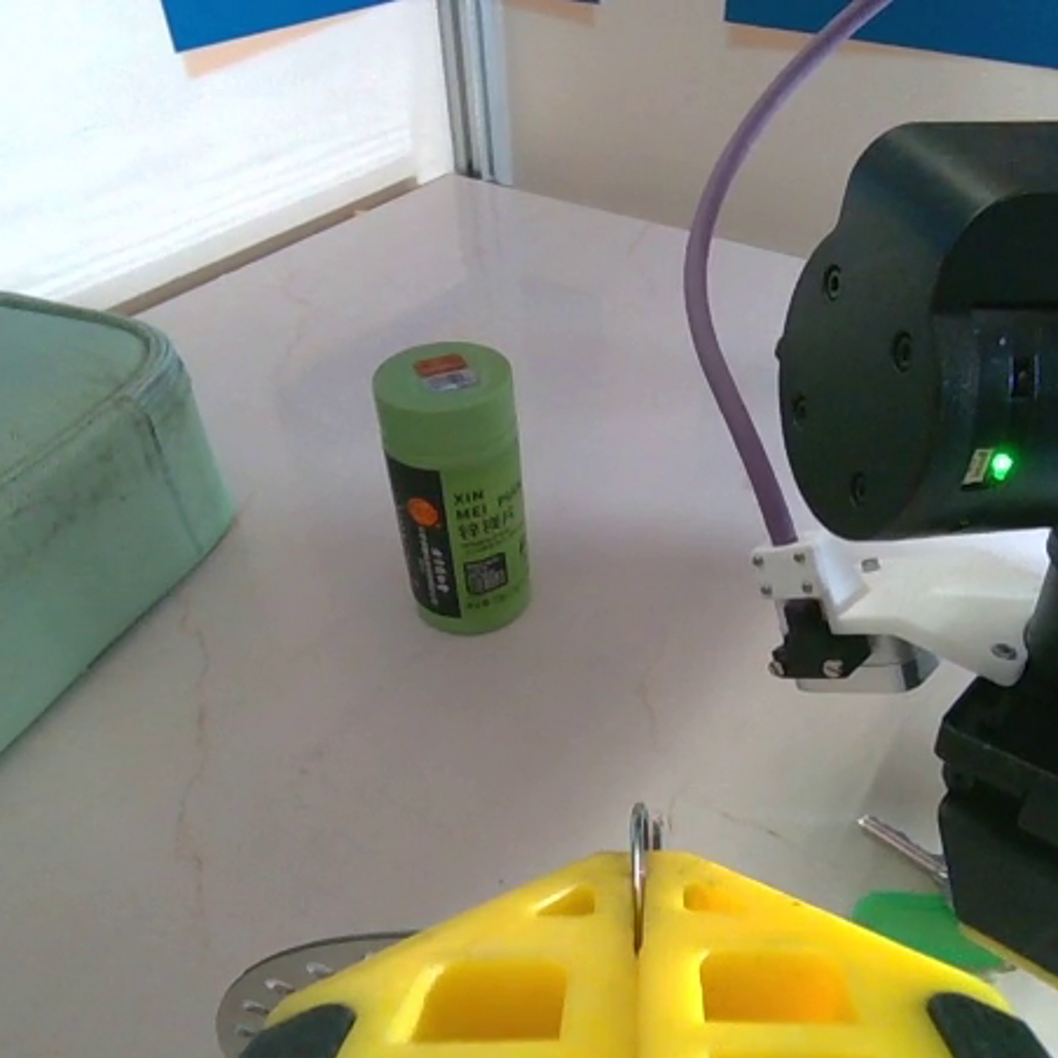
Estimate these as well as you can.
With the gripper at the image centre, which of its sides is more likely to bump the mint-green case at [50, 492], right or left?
Left

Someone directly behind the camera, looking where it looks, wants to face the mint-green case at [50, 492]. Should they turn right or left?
Left

